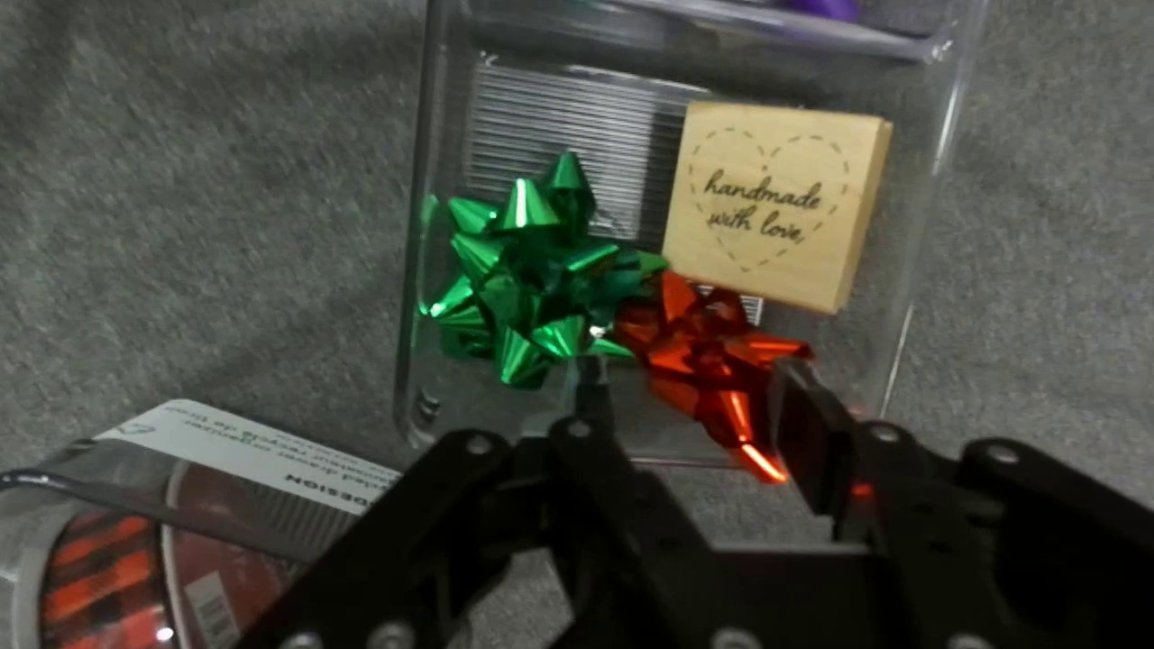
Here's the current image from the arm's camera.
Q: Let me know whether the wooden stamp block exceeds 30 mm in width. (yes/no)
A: Yes
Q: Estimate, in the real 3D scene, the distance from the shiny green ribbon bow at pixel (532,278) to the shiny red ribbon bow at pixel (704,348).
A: 50 mm
